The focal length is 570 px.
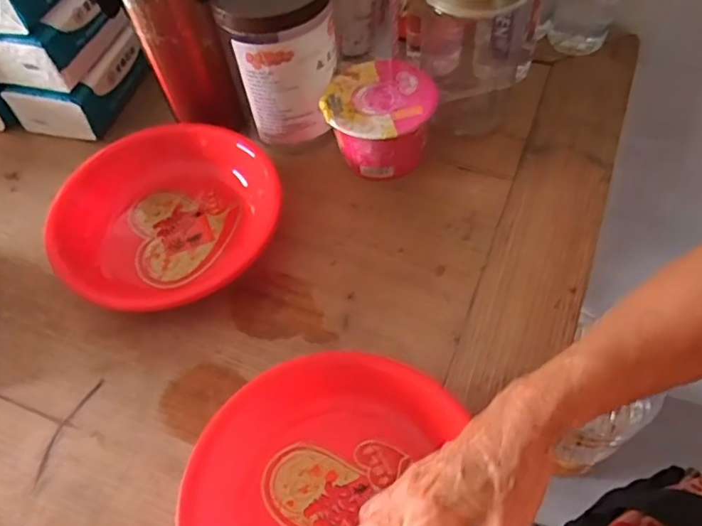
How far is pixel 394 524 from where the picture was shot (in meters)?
0.310

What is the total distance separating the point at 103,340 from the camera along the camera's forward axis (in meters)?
0.473

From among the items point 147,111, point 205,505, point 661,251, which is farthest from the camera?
point 661,251

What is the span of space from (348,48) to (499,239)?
25.2 centimetres

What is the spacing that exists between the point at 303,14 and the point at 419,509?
37.1 centimetres

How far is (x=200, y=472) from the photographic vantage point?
35.0 centimetres

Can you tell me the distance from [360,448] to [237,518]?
9.2 centimetres

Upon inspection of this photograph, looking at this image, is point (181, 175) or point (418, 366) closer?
point (418, 366)

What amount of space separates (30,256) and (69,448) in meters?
0.188

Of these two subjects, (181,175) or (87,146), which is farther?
(87,146)

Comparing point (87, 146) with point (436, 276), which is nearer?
point (436, 276)

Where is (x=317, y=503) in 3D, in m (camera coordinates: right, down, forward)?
(-0.021, 0.156, 0.371)

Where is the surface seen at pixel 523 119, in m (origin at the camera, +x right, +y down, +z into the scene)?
(0.172, -0.143, 0.565)

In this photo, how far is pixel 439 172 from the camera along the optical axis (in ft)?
1.728

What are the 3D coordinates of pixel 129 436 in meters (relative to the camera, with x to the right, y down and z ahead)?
(-0.161, 0.126, 0.420)

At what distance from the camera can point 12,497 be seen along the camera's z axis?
15.89 inches

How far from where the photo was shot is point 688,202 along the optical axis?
31.90 inches

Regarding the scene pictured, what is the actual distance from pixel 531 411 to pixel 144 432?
278 millimetres

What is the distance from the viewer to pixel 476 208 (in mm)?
510

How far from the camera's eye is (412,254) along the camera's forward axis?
49.0cm

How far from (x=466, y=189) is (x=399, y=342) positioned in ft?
0.537

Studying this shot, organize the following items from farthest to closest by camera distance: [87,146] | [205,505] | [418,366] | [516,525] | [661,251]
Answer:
[661,251]
[87,146]
[418,366]
[205,505]
[516,525]

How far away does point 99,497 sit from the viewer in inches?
15.63
